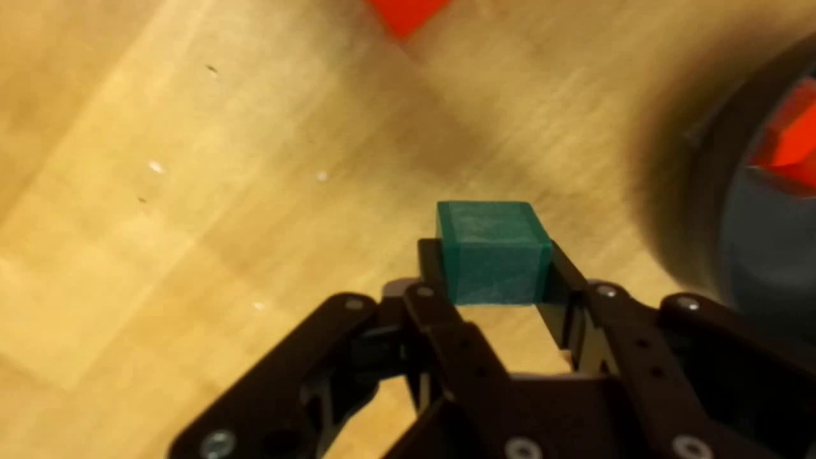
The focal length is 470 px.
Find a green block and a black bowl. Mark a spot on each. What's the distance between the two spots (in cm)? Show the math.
Green block: at (489, 223), depth ≈ 16.1 cm
Black bowl: at (768, 241), depth ≈ 25.9 cm
Gap in the image plane ≈ 17.1 cm
Depth gap = 25.9 − 16.1 = 9.8 cm
Straight-line distance = √(gap in the image plane² + depth gap²) = √(17.1² + 9.8²) = 19.7 cm
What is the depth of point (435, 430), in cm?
8.2
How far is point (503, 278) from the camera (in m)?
0.153
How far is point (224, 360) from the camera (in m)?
0.273
